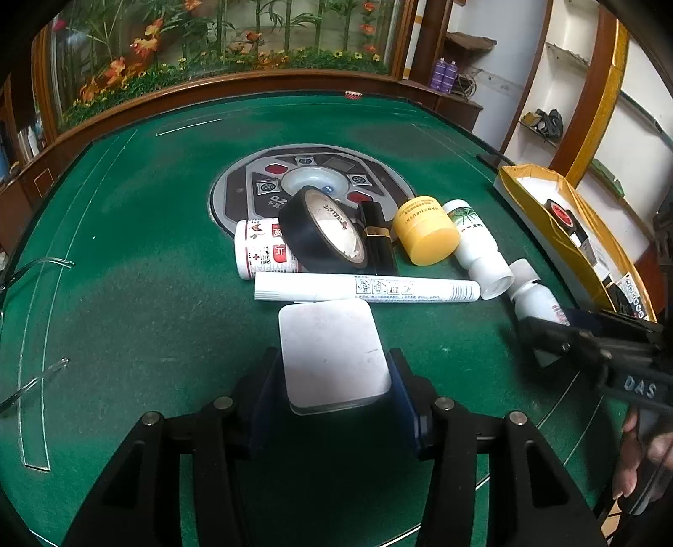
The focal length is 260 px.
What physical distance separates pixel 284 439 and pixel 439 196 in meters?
0.25

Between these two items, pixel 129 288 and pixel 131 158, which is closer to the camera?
pixel 129 288

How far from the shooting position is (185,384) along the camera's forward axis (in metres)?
0.11

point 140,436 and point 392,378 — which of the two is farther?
point 392,378

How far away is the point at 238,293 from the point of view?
0.15m

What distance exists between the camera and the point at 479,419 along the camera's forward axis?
0.07 metres

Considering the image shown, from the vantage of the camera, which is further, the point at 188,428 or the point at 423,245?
the point at 423,245

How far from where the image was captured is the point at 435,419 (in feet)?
0.23

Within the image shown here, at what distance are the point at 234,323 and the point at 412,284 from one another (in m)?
0.10

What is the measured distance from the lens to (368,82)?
3.299ft

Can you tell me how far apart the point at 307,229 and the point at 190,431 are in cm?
9.8

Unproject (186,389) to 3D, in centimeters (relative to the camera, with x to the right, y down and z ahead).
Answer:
(-7.4, 5.3, 10.8)

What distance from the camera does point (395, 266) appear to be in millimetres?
154

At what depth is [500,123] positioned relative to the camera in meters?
1.09

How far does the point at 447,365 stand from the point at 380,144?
11.49 inches

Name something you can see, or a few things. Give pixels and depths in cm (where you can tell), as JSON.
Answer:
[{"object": "black tube", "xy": [379, 240], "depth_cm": 16.2}, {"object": "black tape roll", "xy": [324, 232]}, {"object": "white marker", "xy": [366, 288], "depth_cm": 12.7}, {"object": "yellow jar", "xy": [427, 232], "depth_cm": 15.0}, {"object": "green table", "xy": [126, 253], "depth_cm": 15.2}, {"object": "flat white box", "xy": [335, 358], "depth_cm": 10.7}]

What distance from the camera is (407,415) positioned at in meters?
0.08

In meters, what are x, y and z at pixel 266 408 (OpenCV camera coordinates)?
(-0.025, 0.045, 0.085)
